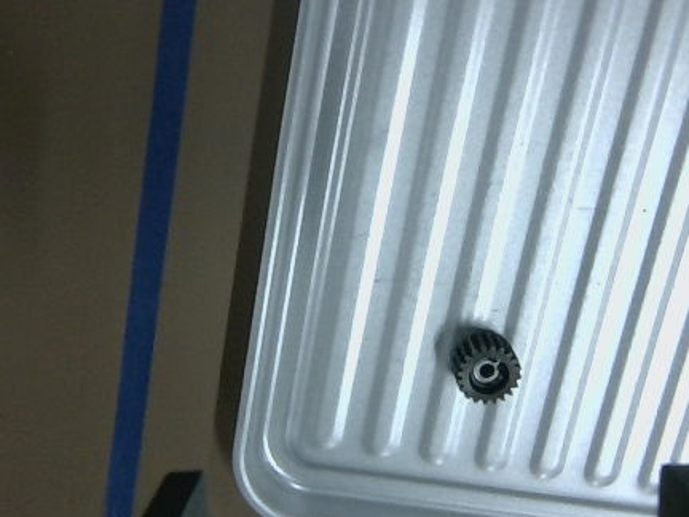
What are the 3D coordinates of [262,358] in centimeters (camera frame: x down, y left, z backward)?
(3.3, 2.7, -24.9)

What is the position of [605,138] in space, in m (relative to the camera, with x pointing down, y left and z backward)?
(-0.038, -0.083, -0.231)

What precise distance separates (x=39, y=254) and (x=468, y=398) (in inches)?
5.93

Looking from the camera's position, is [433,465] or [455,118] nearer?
[455,118]

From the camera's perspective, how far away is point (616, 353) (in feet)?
0.833

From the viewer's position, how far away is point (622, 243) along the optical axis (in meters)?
0.242

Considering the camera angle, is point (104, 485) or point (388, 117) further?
point (104, 485)

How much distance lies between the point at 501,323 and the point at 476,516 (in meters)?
0.074

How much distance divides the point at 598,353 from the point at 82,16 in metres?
0.199

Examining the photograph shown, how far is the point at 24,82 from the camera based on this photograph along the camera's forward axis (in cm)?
22.8

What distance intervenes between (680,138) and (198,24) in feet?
0.508

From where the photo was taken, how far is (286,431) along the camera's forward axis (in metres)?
0.261

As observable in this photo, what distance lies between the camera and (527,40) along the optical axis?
0.729ft

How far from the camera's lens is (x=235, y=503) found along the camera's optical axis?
0.895 feet

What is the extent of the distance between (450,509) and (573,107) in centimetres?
14.8

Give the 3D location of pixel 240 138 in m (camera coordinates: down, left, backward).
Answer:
(-0.038, 0.033, -0.233)

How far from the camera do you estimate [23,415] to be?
0.262 meters

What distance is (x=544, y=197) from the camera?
23.7cm

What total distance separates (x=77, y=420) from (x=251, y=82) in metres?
0.132

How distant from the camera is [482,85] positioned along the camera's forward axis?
0.226 meters

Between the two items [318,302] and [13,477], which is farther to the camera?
[13,477]
